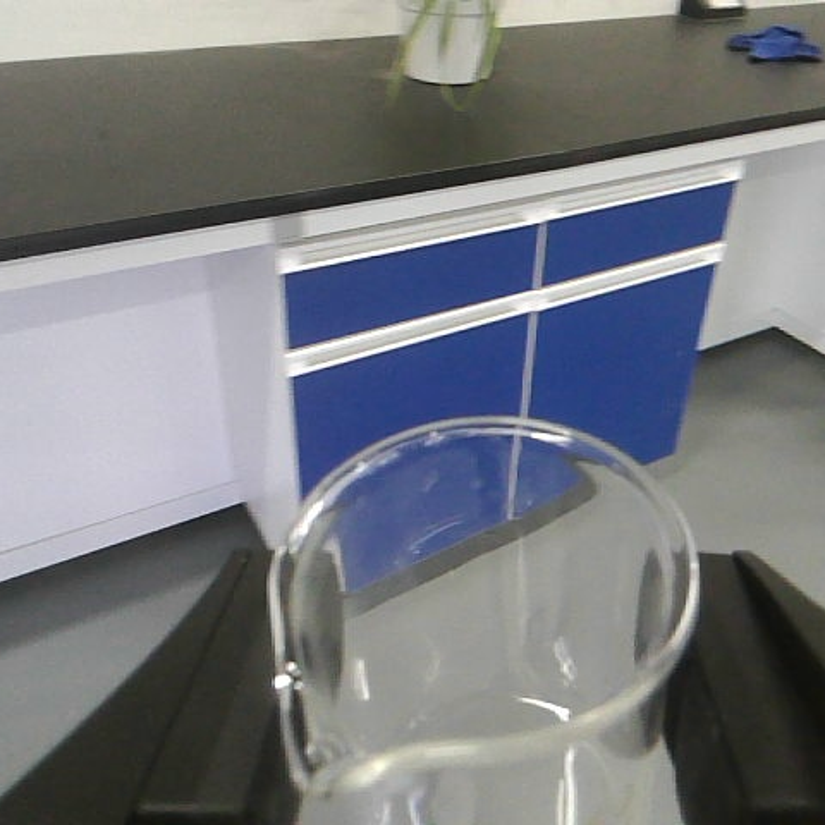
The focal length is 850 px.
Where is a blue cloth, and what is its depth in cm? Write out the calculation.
Position in the image: (770, 36)
Edge pixels: (727, 44), (818, 44)
Span in pixels = 818 - 727 = 91 px
Physical span ~ 16.9 cm
Distance from the camera = focal length * physical span / span in pixels = 850 * 16.9 / 91 = 157.9 cm
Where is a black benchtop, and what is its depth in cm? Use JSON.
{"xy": [150, 155], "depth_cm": 101.6}
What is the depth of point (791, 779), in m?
0.081
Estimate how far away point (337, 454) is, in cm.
118.1
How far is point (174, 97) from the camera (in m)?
1.229
